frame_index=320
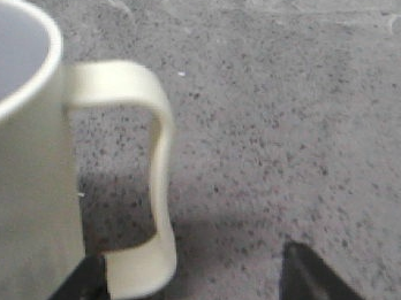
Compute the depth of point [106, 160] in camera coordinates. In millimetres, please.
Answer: 250 mm.
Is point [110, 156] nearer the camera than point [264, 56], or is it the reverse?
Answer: Point [110, 156].
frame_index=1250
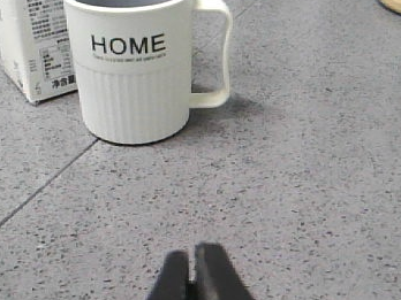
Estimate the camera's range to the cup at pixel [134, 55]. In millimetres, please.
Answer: 337 mm.
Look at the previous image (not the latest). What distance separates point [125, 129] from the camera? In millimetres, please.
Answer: 269 mm.
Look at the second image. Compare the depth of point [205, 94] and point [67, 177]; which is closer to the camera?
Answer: Point [67, 177].
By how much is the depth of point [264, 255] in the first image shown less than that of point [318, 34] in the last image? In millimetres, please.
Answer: 322 mm.
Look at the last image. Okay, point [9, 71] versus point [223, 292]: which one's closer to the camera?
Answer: Point [223, 292].
